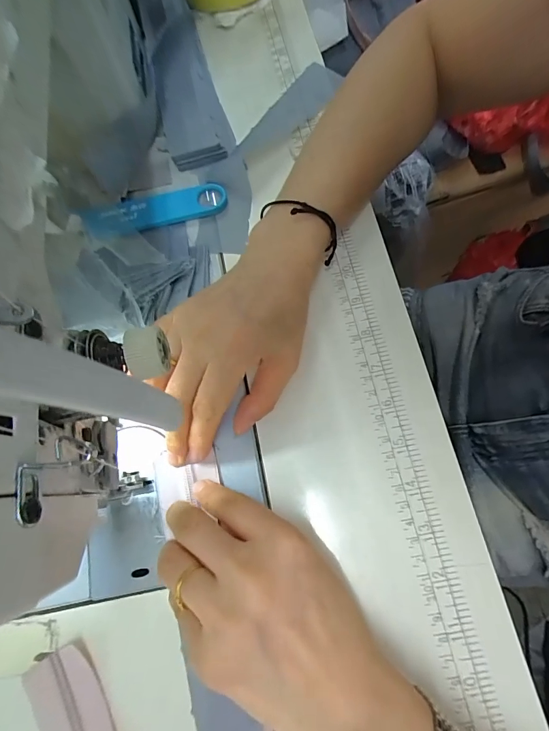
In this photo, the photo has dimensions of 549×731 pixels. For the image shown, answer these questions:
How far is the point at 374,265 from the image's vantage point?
0.282 metres

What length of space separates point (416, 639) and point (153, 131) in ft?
1.335

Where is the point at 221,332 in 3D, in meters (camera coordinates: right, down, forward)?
(-0.029, -0.018, 0.210)

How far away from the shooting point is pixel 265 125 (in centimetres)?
32.2

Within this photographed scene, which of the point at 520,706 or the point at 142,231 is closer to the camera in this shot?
the point at 520,706

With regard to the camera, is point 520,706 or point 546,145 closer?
point 520,706

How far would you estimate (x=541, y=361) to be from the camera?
0.358m

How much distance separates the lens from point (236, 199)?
306 mm

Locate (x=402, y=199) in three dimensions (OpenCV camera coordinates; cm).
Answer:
(16.3, -21.0, 48.3)

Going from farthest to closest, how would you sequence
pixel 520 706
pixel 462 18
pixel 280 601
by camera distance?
pixel 462 18, pixel 520 706, pixel 280 601

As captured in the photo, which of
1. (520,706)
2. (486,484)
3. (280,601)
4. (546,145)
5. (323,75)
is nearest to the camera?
(280,601)

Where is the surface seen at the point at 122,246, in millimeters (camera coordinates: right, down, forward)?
(-112, -88, 283)

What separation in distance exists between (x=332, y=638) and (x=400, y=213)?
466 millimetres

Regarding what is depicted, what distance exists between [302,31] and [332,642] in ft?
1.415

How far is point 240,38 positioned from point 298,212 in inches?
9.15

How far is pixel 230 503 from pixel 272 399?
0.069 m

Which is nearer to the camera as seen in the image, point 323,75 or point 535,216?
point 323,75

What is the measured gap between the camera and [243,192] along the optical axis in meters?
0.309

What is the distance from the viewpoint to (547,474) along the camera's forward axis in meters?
0.365

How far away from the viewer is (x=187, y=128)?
321 millimetres

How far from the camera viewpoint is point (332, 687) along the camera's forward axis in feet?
0.540

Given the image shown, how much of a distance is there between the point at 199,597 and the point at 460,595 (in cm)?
15.0

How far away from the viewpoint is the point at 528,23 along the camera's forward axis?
0.233 metres
